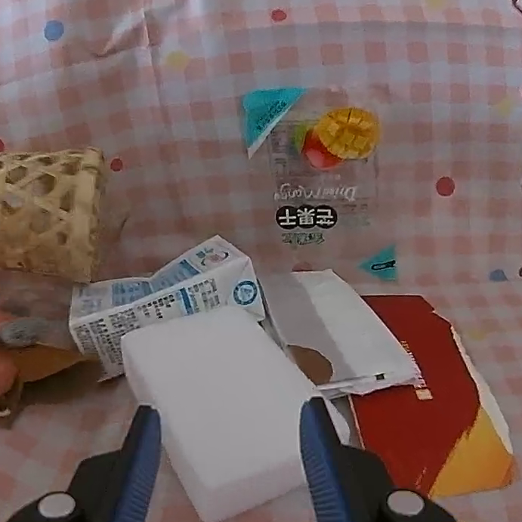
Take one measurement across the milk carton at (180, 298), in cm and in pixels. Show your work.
Real span ≈ 10.6 cm
Edges: (74, 341), (253, 269)
Span in pixels = √((253 - 74)² + (341 - 269)²) = 193 px
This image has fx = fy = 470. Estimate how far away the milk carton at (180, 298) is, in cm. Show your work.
Depth = focal length · real span / span in pixels = 470 · 10.6 / 193 = 25.8 cm
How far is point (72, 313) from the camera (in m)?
0.25
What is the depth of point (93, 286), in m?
0.29
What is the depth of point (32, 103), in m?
0.28
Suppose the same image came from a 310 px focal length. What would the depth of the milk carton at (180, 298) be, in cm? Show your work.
Depth = focal length · real span / span in pixels = 310 · 10.6 / 193 = 17.0 cm
